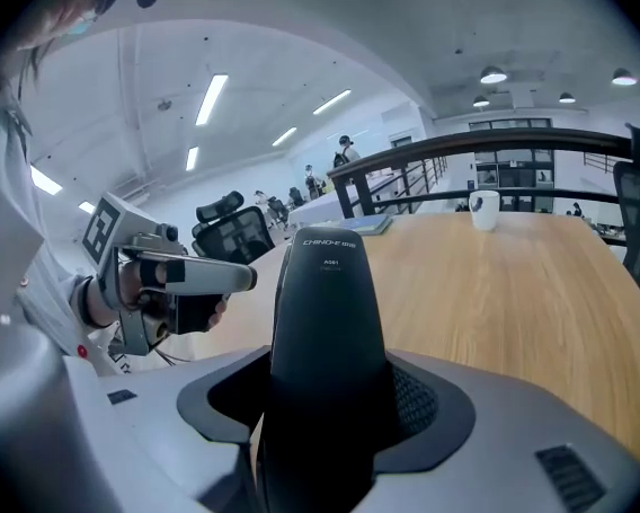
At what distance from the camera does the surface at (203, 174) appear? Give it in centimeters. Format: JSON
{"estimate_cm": 398.9}
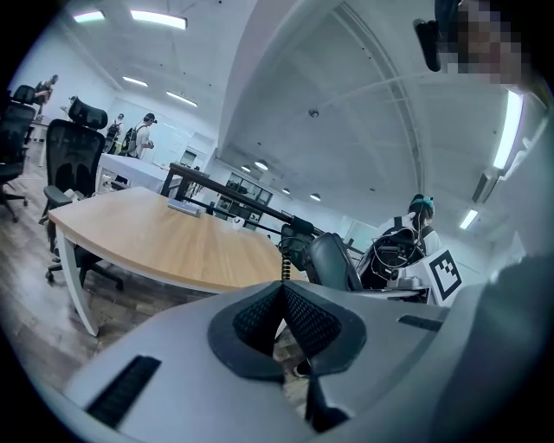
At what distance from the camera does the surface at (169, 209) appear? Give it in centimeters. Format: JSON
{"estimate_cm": 69.0}
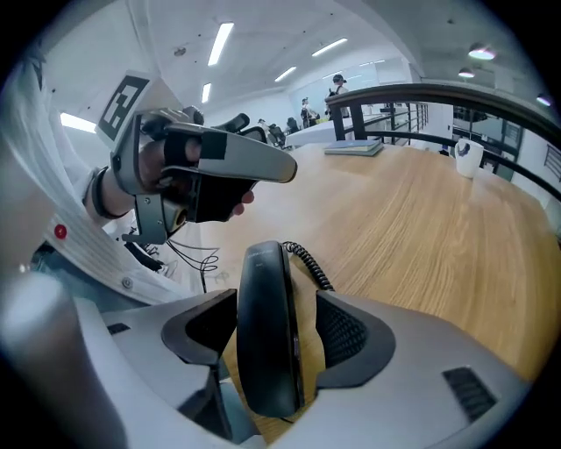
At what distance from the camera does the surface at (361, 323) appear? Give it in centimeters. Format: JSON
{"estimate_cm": 4.3}
